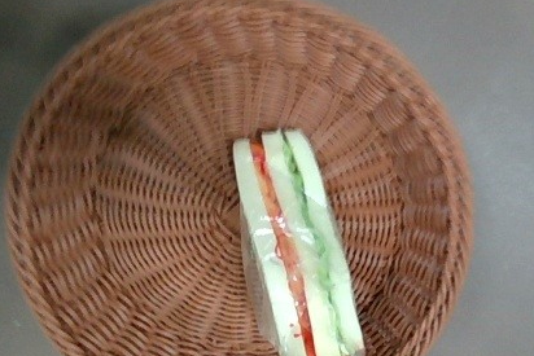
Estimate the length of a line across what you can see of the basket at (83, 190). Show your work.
Real size ~ 28.6 cm
Edge pixels: (53, 76), (429, 346)
Size in the image = sqrt((429 - 53)**2 + (346 - 76)**2) = 463 px
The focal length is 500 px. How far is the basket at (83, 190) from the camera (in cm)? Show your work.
Distance from the camera = focal length * real size / size in the image = 500 * 28.6 / 463 = 30.9 cm
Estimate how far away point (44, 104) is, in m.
0.293
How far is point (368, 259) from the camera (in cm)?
36.3
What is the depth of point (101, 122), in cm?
32.7
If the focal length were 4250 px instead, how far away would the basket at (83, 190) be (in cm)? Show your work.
Distance from the camera = focal length * real size / size in the image = 4250 * 28.6 / 463 = 262.5 cm
